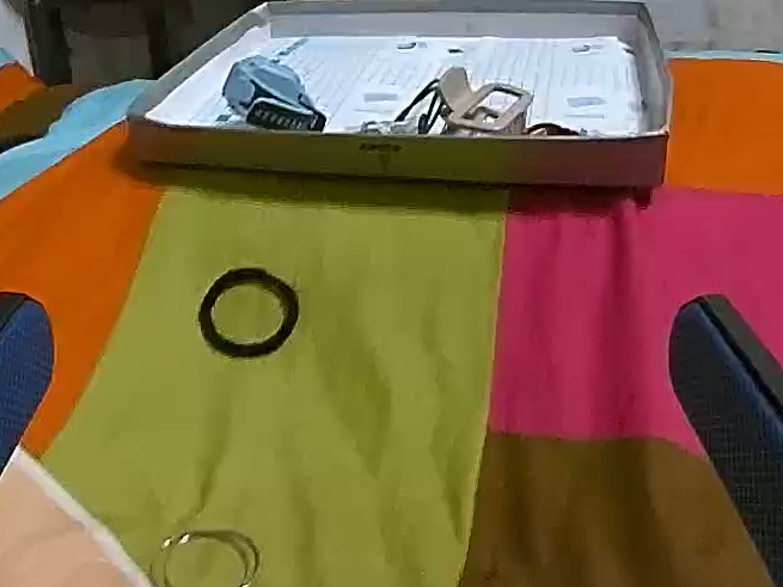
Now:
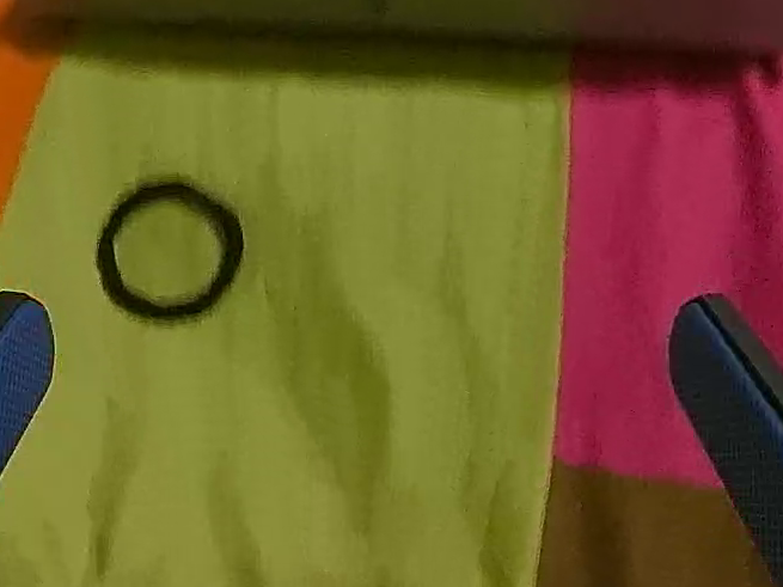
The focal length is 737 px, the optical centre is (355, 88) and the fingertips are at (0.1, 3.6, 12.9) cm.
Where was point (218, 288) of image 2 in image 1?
[282, 336]
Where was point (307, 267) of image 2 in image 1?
[340, 321]
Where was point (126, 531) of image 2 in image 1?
[220, 481]
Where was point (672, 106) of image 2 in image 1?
[571, 222]
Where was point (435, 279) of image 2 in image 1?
[420, 327]
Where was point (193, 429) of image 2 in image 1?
[265, 420]
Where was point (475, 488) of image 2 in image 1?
[441, 445]
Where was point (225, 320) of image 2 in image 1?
[286, 355]
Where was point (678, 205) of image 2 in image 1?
[571, 280]
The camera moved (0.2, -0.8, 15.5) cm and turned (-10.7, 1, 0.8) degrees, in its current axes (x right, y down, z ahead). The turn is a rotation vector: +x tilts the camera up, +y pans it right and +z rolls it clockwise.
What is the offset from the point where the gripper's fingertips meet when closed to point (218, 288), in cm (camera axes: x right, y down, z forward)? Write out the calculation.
Match in image 1: (282, 336)
Lens distortion: small
With the camera's turn undone = (282, 336) rotated by (10.7, -1, -0.8) degrees = (275, 192)
Parallax in y = 192 - 288 = -96 px
Pixels from centre = 192 - 88 = 104 px
Depth = (focal length * move down - pixels from centre * move ahead) / parallax = (737 * (-0.8) - 104 * 15.5) / (-96) = (-589.6 - 1612) / (-96) = -2201.6 / (-96) = 22.9 cm
Right of the camera: about -4.4 cm
Down from the camera: about 6.5 cm
Offset = (right, down, depth) - fingertips = (-4.4, 6.5, 22.9) - (0.1, 3.6, 12.9) = (-4.5, 2.9, 10.0) cm
Is that point where the fingertips would close? no
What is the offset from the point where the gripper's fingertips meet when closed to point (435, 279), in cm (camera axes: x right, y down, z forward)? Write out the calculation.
Match in image 1: (420, 327)
Lens distortion: too large to triangulate
Depth: about 22.2 cm
Right of the camera: about 2.5 cm
Down from the camera: about 5.9 cm
Offset = (right, down, depth) - fingertips = (2.5, 5.9, 22.2) - (0.1, 3.6, 12.9) = (2.4, 2.3, 9.3) cm
Is that point where the fingertips would close? no
